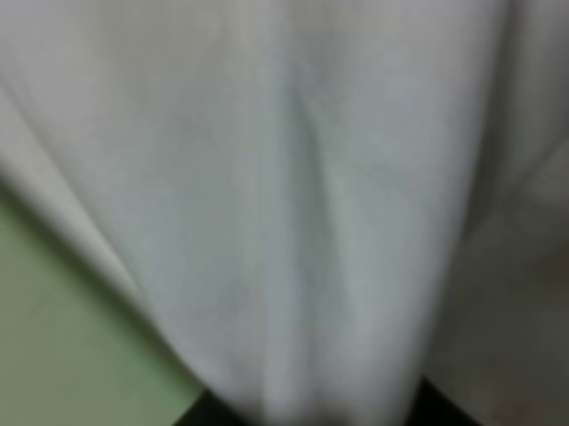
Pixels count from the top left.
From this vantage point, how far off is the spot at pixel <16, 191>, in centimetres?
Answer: ~19.8 cm
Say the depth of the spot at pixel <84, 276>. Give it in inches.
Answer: ~7.8 in
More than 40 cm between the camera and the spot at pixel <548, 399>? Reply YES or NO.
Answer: NO
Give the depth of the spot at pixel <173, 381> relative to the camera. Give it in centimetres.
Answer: ~20.0 cm
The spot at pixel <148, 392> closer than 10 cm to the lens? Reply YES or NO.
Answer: NO
